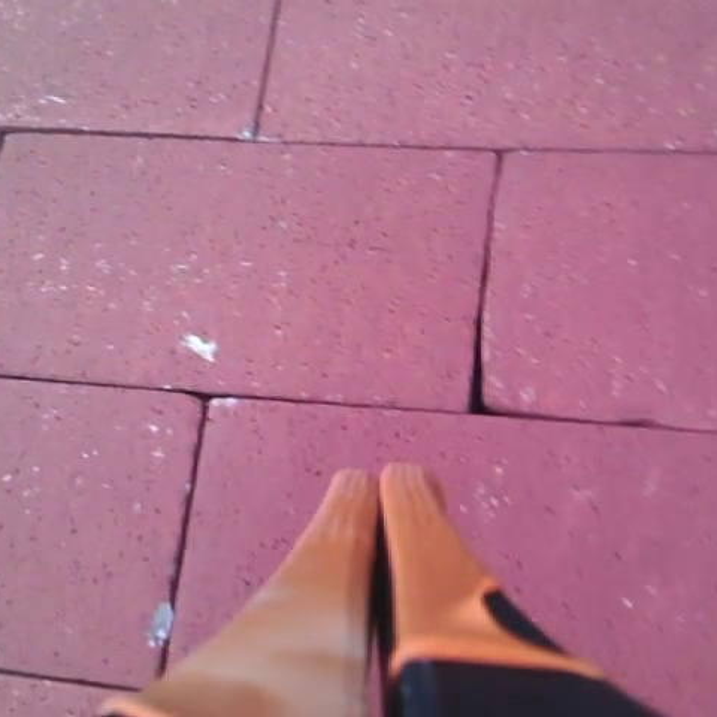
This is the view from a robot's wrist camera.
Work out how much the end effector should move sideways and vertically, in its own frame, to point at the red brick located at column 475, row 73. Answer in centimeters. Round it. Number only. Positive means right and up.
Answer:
[4, 6]
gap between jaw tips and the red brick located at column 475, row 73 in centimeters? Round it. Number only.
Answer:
26
